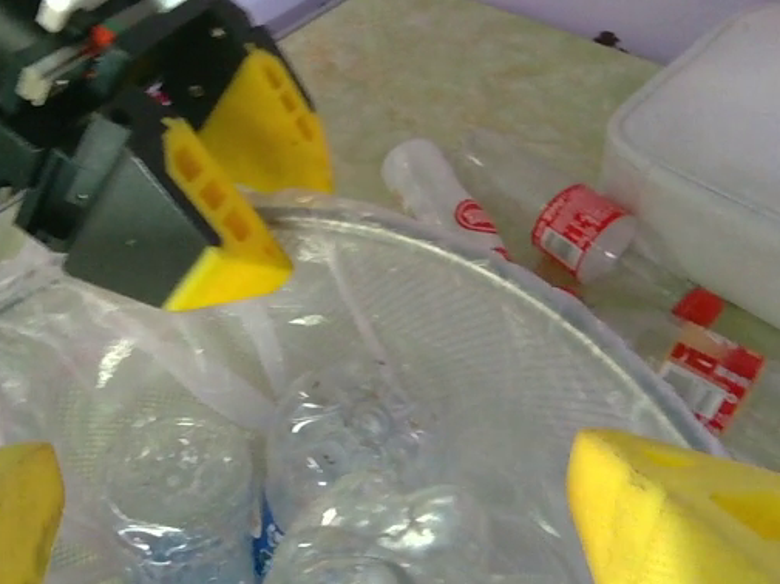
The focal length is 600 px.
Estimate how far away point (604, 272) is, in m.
0.44
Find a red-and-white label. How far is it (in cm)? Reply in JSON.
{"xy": [578, 213], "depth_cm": 44.2}
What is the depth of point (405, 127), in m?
0.64
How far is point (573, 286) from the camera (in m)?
0.46
